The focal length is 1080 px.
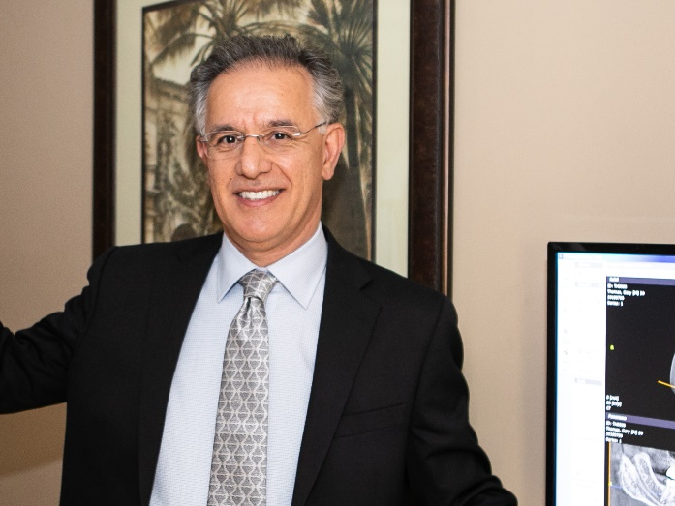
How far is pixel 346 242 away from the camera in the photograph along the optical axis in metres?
2.01

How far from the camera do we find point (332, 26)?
2047mm

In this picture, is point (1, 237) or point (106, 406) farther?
point (1, 237)

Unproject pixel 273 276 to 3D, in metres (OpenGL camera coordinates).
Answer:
(-0.10, -0.04, -1.72)

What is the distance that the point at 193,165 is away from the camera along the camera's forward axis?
2331 millimetres

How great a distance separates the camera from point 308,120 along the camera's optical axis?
175 centimetres

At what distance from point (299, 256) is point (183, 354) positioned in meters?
0.25

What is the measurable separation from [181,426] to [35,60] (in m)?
1.47

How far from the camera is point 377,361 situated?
1.65 metres

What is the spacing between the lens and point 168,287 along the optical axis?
178 centimetres

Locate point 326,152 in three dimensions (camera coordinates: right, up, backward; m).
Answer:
(-0.02, 0.17, -1.83)

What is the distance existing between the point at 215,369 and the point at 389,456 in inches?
12.2

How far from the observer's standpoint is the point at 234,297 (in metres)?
1.76

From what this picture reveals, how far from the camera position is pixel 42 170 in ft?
9.08

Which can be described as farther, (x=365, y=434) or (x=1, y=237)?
(x=1, y=237)

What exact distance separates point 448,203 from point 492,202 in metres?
0.08

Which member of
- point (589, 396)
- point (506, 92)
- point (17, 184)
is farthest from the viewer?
point (17, 184)

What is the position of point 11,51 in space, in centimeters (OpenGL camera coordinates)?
(-88, 54, -288)

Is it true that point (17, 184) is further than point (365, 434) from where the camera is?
Yes

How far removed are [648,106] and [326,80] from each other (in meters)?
0.50

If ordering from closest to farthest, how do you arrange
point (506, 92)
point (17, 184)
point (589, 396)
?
1. point (589, 396)
2. point (506, 92)
3. point (17, 184)

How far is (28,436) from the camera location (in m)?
2.75

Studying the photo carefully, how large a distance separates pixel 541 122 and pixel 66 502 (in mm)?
1000
